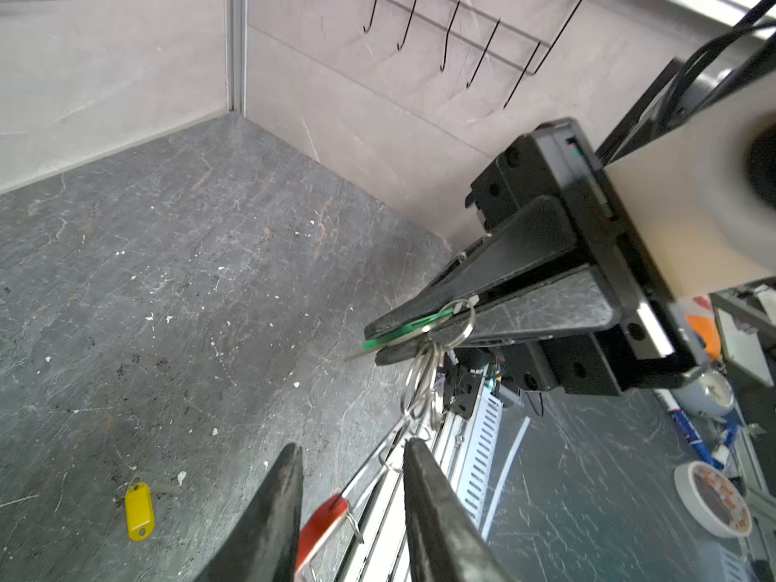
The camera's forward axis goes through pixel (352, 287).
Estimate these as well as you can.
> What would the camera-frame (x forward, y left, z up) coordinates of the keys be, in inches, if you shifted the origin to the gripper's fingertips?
[0.7, -0.8, 1.4]
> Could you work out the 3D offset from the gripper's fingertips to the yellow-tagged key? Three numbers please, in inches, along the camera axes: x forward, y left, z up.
[9.4, 8.6, -6.8]
